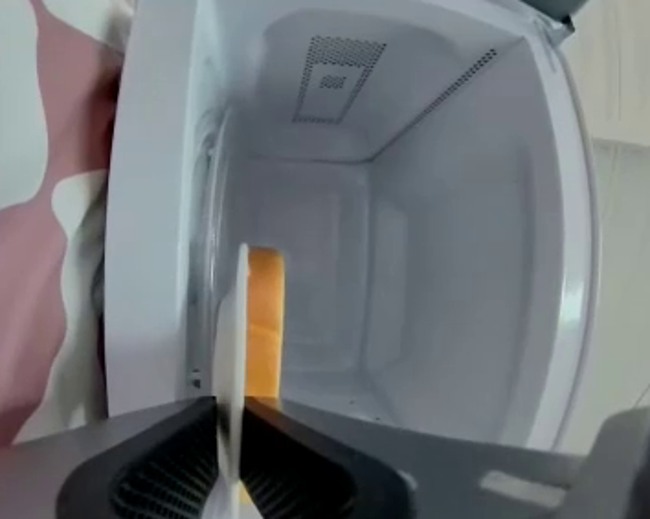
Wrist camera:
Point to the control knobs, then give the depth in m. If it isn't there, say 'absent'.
absent
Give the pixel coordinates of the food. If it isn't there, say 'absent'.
(x=267, y=325)
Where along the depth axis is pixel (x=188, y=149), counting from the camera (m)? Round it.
0.09 m
